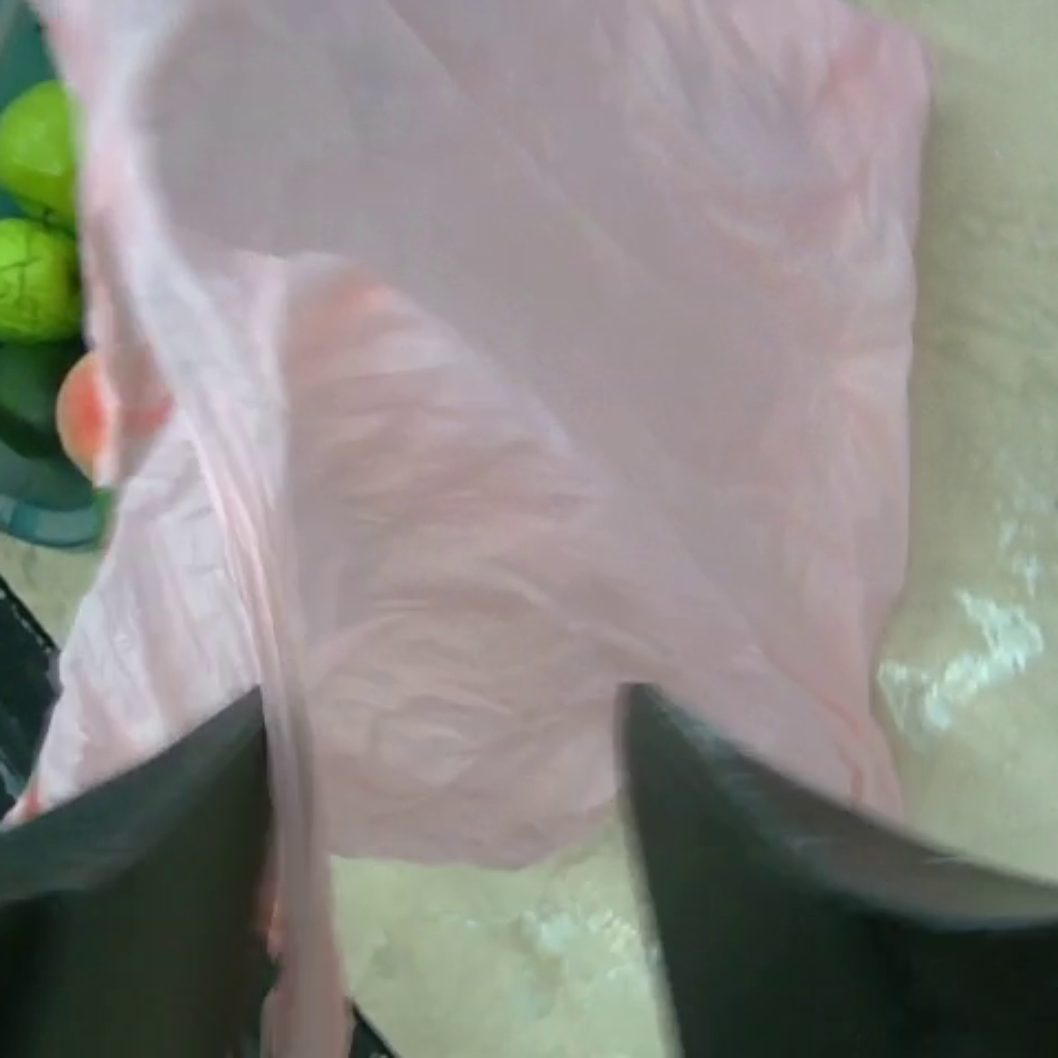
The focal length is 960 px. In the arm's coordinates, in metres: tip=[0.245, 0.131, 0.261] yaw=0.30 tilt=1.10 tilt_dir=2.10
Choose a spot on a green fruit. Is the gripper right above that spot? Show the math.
Green fruit: pixel (20, 281)
Where the gripper would land: (717, 750)
Offset right in the picture ≈ -0.320 m
Offset up in the picture ≈ 0.237 m
Picture right, in the arm's axes = (cos(yaw), sin(yaw)) = (cos(0.30), sin(0.30)) = (0.955, 0.296)
Picture up, in the arm's axes = (-sin(yaw), cos(yaw)) = (-0.296, 0.955)
Move = offset right * picture right + offset up * picture up = -0.320 * (0.955, 0.296) + 0.237 * (-0.296, 0.955) = (-0.376, 0.132) m
Goal = tip + move = (0.245, 0.131) + (-0.376, 0.132) = (-0.131, 0.263) m
Distance to move = sqrt((-0.376)^2 + 0.132^2) = 0.398 m
Lined up (within 0.02 m)? 0.398 >= 0.02, so no
